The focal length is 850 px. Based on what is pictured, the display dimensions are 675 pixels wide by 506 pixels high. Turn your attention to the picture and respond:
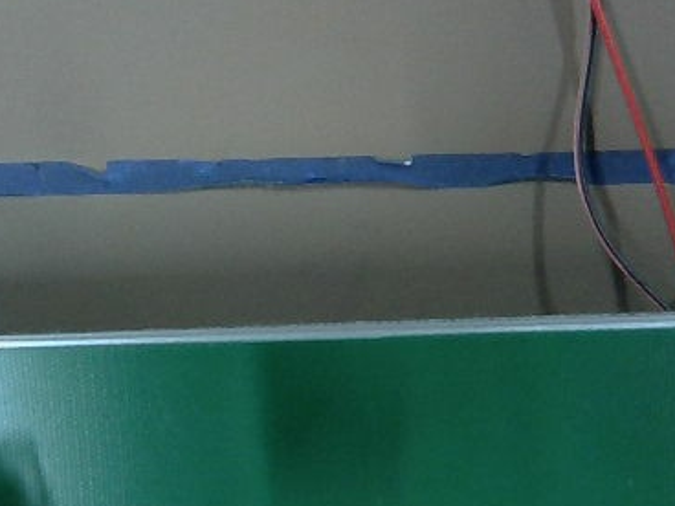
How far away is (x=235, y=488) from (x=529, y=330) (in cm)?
7.3

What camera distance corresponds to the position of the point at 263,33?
9.96 inches

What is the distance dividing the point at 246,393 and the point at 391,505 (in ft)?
0.13

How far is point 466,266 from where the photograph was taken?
25.5cm

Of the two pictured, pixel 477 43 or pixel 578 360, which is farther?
pixel 477 43

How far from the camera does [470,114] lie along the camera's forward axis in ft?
0.84

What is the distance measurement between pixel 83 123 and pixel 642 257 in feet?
0.56

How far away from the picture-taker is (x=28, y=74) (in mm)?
251

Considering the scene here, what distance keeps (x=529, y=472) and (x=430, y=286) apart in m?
0.08

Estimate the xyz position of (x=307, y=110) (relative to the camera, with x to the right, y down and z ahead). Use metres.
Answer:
(-0.009, -0.042, 0.253)

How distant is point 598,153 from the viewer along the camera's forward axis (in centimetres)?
25.6

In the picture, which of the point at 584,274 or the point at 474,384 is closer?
the point at 474,384

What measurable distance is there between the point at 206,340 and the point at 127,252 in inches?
3.12

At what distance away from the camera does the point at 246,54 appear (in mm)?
253

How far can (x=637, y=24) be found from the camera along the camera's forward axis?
25.6 centimetres

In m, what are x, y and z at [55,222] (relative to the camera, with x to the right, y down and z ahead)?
(-0.083, -0.009, 0.251)

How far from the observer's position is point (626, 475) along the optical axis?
0.612ft

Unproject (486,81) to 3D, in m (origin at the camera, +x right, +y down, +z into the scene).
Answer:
(0.044, -0.050, 0.255)

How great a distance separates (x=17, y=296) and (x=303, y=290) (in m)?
0.09

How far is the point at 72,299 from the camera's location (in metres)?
0.25

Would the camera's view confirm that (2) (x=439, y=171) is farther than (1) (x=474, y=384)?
Yes
